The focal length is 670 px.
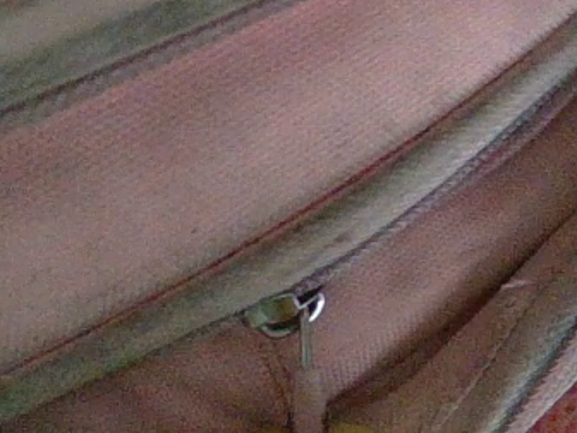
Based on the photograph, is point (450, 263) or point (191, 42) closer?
point (191, 42)

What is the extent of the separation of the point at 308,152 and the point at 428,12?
0.082ft

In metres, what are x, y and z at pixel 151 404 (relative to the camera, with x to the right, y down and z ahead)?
(-0.018, 0.024, 0.086)

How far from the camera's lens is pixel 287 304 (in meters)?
0.088

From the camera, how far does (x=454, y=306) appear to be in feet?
0.337

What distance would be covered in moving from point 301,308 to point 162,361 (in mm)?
19

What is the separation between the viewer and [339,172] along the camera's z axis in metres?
0.085

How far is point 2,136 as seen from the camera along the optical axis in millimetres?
72

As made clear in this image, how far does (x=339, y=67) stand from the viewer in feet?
0.273

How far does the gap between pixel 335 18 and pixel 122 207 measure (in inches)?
1.36

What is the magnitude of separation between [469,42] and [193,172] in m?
0.042

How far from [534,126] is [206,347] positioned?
6.1 cm

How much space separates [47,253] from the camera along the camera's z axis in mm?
75

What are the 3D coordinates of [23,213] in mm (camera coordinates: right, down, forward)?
(-29, 0, 74)

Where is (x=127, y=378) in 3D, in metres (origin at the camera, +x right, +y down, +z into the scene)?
(-0.020, 0.021, 0.085)

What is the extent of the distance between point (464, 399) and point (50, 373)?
5.8 centimetres

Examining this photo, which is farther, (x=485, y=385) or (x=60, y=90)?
(x=485, y=385)

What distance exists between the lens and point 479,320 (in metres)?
0.103

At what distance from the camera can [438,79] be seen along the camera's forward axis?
89 mm

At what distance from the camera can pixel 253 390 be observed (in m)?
0.090
